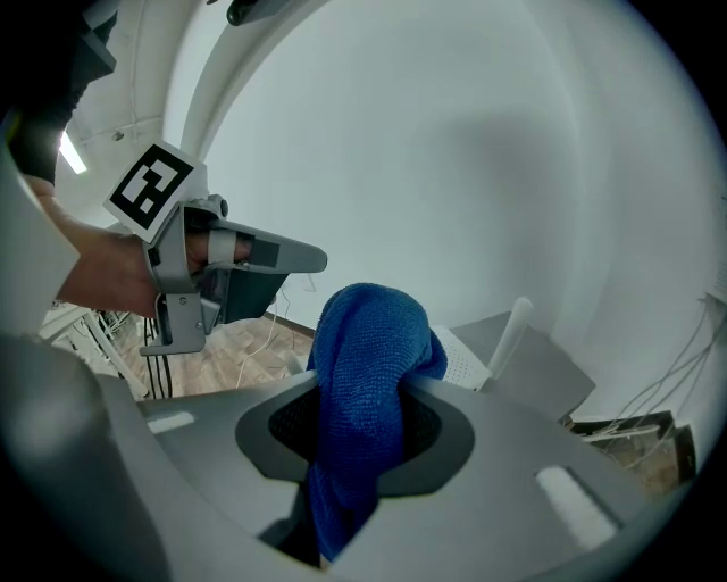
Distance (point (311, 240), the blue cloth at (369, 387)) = 58.2cm
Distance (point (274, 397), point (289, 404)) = 0.8cm
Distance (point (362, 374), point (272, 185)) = 73.8cm
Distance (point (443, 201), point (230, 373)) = 121.7cm
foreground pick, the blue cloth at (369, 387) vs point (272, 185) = the blue cloth at (369, 387)
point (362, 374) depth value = 8.0cm
